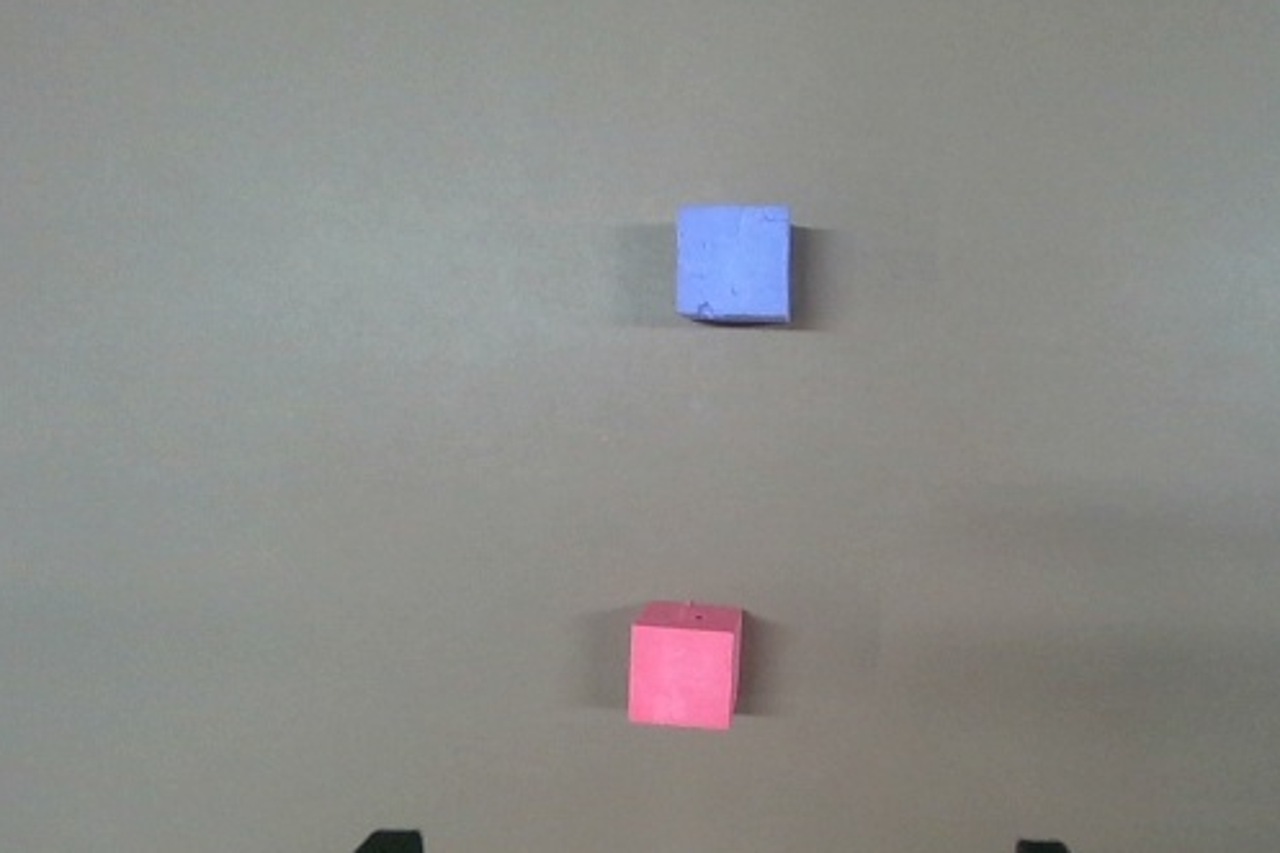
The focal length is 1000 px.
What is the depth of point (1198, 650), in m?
0.629
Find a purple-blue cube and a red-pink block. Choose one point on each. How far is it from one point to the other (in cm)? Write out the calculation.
Purple-blue cube: at (732, 248), depth ≈ 54.6 cm
Red-pink block: at (686, 642), depth ≈ 57.8 cm
Offset across the image ≈ 22.1 cm
Depth offset = 57.8 - 54.6 = 3.2 cm
Distance = √(offset across the image² + depth offset²) = √(22.1² + 3.2²) = 22.3 cm
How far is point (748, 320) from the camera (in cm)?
60.7
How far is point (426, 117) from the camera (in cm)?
59.8
